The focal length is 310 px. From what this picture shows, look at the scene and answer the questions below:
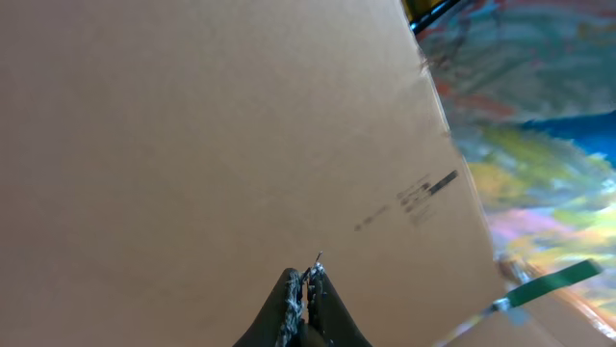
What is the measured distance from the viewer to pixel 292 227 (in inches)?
21.05

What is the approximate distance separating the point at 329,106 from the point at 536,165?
1.120 metres

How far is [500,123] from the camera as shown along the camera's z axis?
4.518ft

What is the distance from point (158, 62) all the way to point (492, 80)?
165.8 centimetres

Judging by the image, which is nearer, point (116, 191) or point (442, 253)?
point (116, 191)

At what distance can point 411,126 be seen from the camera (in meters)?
0.513

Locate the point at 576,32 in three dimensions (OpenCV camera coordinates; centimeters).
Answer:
(126.8, -67.2, 147.1)

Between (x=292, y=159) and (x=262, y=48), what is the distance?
16.1 centimetres

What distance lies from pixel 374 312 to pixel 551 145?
1006 millimetres

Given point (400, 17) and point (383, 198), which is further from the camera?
point (383, 198)

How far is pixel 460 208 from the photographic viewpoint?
0.658 m

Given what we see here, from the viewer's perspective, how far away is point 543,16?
163.1cm

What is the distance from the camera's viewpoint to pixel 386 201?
0.581 m

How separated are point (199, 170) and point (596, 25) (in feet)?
6.264

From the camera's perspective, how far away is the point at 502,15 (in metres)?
1.801

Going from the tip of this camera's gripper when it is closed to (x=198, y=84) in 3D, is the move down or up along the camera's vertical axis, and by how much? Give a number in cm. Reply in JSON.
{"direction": "up", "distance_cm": 14.0}

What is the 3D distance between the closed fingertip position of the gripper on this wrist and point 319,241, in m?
0.488

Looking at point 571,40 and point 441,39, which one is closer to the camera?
point 571,40

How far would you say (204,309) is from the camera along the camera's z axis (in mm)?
558

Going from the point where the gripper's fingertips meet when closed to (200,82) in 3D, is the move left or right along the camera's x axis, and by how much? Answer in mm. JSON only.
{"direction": "left", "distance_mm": 127}

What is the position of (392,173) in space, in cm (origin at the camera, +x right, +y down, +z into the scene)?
(14.6, -0.2, 55.1)

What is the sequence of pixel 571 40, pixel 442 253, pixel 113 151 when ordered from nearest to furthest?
pixel 113 151
pixel 442 253
pixel 571 40

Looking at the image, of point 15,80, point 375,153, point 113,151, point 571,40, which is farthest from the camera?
point 571,40

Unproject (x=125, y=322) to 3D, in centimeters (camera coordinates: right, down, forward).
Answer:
(-30.0, 24.3, 50.8)

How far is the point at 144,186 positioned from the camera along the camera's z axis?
0.407 metres

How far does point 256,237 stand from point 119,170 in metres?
0.227

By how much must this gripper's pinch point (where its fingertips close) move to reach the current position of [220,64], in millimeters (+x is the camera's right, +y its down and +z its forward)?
(-103, -163, 272)
